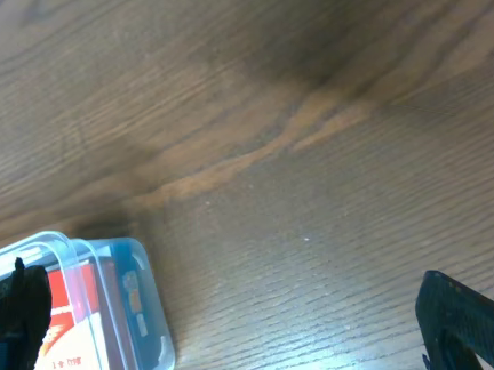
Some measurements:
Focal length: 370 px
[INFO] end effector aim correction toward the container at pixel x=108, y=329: left: 0.085 metres, then down: 0.133 metres
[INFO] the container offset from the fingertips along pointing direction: 0.106 metres
